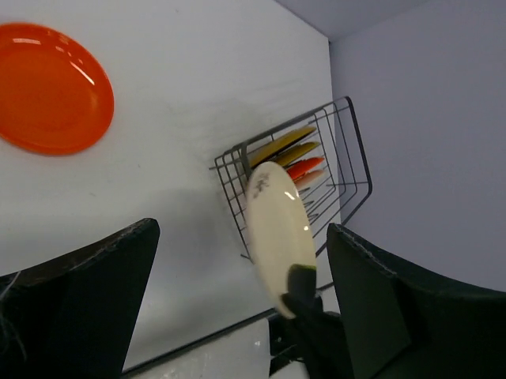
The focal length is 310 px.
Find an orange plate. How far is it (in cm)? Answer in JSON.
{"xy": [57, 99], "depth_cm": 37.6}
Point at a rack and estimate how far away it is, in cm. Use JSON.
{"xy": [345, 187], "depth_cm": 91.6}
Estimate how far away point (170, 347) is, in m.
0.467
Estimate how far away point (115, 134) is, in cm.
43.1
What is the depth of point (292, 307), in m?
0.268
